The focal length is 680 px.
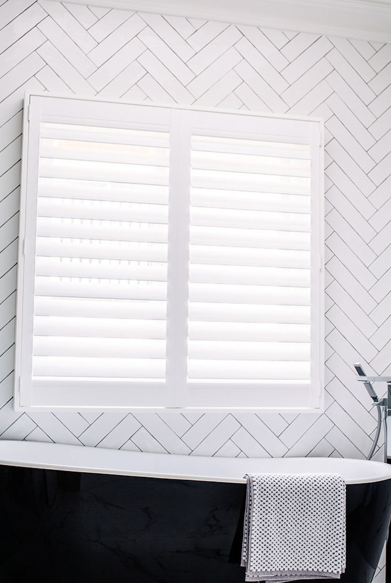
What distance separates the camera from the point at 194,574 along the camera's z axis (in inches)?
85.5

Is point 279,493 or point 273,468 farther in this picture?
point 273,468

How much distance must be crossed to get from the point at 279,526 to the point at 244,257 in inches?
49.7

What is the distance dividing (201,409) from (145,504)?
0.86 meters

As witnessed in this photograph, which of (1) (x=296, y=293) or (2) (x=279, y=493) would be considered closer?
(2) (x=279, y=493)

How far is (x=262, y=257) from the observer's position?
308cm

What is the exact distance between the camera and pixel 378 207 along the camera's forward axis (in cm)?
329

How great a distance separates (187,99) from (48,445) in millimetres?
1649

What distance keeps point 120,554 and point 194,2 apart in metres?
2.38

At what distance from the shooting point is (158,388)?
2.92 m

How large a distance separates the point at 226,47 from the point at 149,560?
2.28m

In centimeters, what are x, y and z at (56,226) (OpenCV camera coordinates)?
(-59, -28, 288)

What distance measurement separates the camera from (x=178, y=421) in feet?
9.62

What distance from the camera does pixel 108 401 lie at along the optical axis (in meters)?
2.88

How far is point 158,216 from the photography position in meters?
2.99

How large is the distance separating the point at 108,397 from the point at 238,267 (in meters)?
0.82

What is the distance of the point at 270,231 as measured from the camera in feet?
10.2

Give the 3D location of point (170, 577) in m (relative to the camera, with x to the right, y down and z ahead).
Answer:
(-0.08, 0.92, 2.15)

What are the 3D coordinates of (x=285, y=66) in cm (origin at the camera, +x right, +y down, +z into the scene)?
(43, -108, 325)

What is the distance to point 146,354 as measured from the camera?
9.53ft
